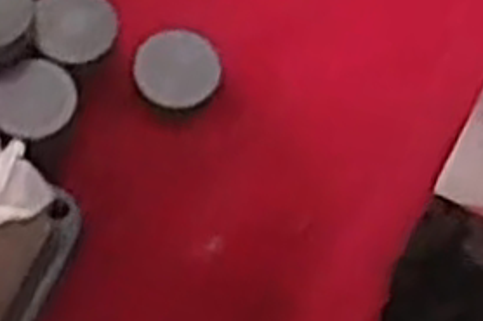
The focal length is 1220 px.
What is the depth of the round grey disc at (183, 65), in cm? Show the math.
Edge pixels: (131, 70), (223, 70)
Actual size ≈ 3.4 cm
Apparent size = 223 - 131 = 92 px
Distance from the camera = focal length * actual size / apparent size = 1220 * 3.4 / 92 = 45.1 cm
